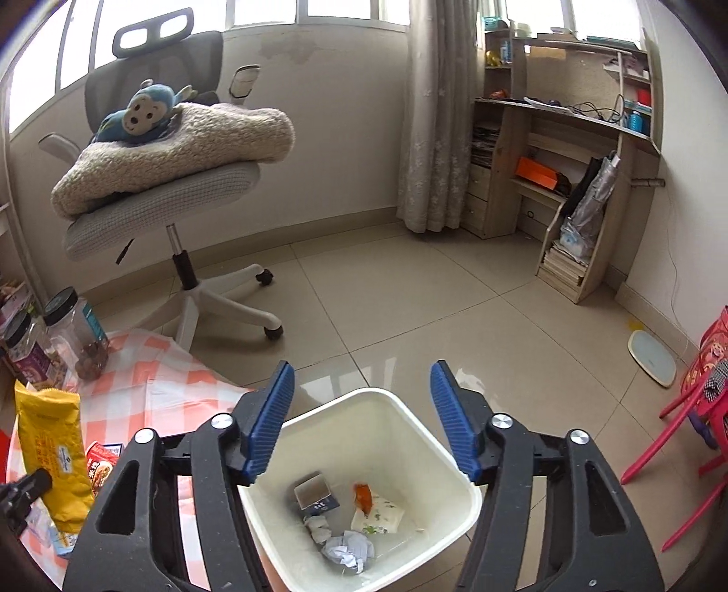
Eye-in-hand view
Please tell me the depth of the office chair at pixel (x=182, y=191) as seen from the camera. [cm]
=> 39.8 cm.
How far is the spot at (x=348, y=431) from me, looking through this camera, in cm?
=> 35.8 cm.
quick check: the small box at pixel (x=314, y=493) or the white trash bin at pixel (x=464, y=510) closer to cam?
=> The white trash bin.
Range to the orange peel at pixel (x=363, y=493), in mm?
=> 412 mm.
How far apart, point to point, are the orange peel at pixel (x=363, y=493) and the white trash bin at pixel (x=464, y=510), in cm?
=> 24.2 cm.
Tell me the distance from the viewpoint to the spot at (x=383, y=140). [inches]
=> 48.0 in.
